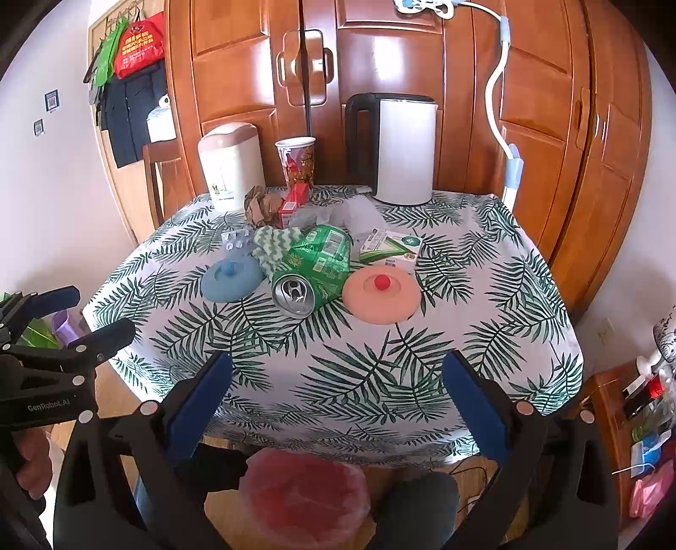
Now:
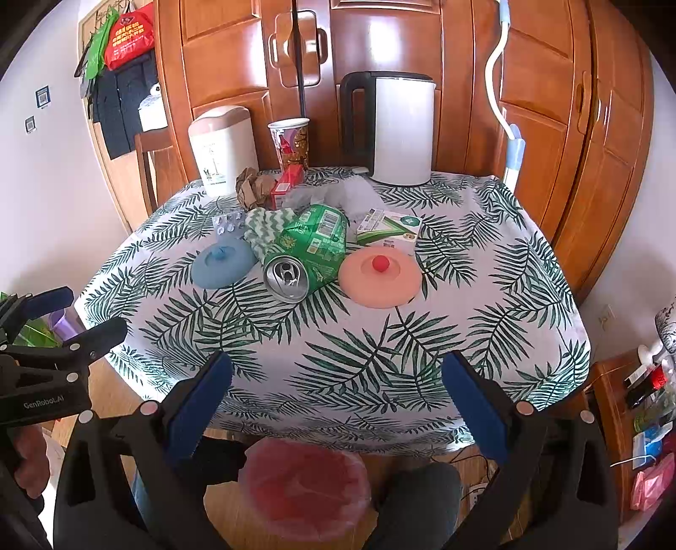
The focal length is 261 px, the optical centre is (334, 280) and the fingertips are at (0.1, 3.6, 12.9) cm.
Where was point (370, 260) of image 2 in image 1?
[373, 279]
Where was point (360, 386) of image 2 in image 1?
[361, 396]
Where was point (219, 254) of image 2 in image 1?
[229, 269]
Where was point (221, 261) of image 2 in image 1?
[230, 276]
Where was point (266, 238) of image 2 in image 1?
[274, 256]
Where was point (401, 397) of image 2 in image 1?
[399, 408]
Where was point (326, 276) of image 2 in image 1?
[330, 293]
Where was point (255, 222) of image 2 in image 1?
[264, 240]
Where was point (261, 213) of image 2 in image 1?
[269, 232]
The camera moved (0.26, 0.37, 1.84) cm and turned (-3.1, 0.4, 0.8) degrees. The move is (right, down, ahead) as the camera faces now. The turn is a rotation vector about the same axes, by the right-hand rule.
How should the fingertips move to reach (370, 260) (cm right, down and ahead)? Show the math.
Match in image 1: (373, 279)
Lens distortion: small
Corrected for the turn = (373, 279) rotated by (3.1, -0.4, -0.8) degrees = (371, 264)
Disparity in y = 264 − 260 = 4 px, too small to triangulate
Depth ≈ 30.1 cm
Right of the camera = (x − centre x) × depth / focal length = (370 − 334) × 30.1 / 261 = 4.2 cm
Down from the camera = (y − centre y) × depth / focal length = (260 − 280) × 30.1 / 261 = -2.3 cm
Offset = (right, down, depth) − fingertips = (4.2, -2.3, 30.1) − (0.1, 3.6, 12.9) = (4.1, -5.9, 17.2) cm
Between the fingers? no
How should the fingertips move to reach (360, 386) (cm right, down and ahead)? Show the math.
Match in image 1: (361, 396)
Lens distortion: small
Corrected for the turn = (361, 396) rotated by (3.1, -0.4, -0.8) degrees = (360, 379)
Disparity in y = 379 − 386 = -7 px, too small to triangulate
Depth ≈ 23.6 cm
Right of the camera ≈ 2.5 cm
Down from the camera ≈ 10.1 cm
Offset = (right, down, depth) − fingertips = (2.5, 10.1, 23.6) − (0.1, 3.6, 12.9) = (2.4, 6.5, 10.7) cm
Between the fingers? no
